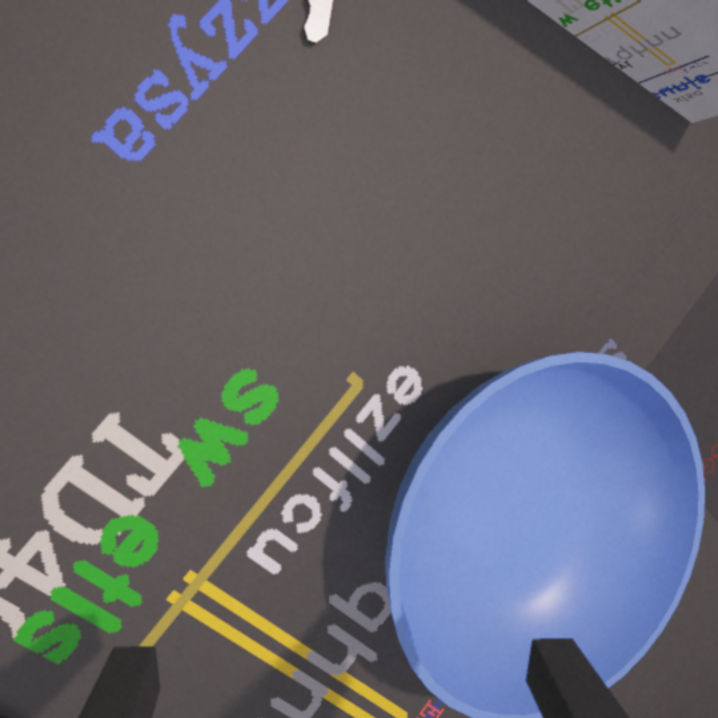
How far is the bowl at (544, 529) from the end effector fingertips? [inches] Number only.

4.7

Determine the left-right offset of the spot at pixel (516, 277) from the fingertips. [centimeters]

6.8 right

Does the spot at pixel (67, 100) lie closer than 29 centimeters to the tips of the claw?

yep

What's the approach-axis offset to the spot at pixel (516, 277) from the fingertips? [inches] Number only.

3.8

